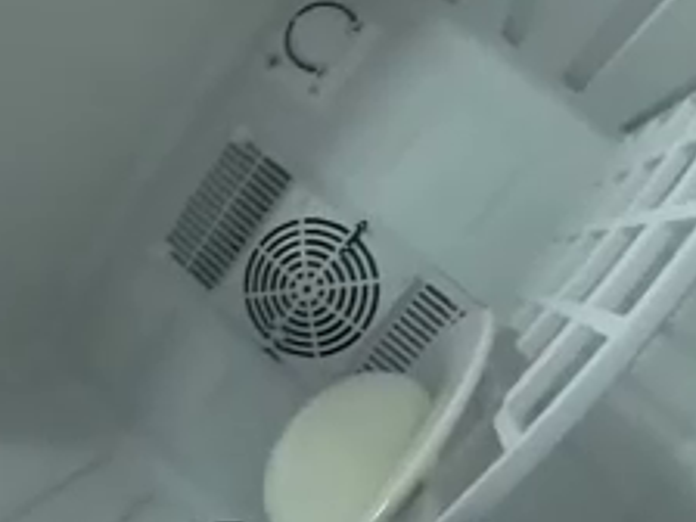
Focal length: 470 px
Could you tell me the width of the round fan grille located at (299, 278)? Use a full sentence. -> The round fan grille located at (299, 278) measures 8.3 cm across.
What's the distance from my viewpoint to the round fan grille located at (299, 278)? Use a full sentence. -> The round fan grille located at (299, 278) lies at roughly 27.4 cm from the camera.
